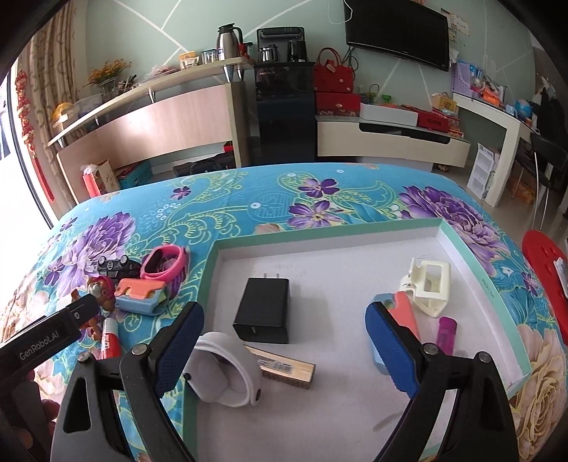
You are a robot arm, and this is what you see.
> If this photo were printed as a transparency, would the purple lighter appear on the left or right when viewed face-down?
left
> Of the two ends of the x-interval covering the black adapter and the purple lighter, which, left or right, is set by the black adapter?
left
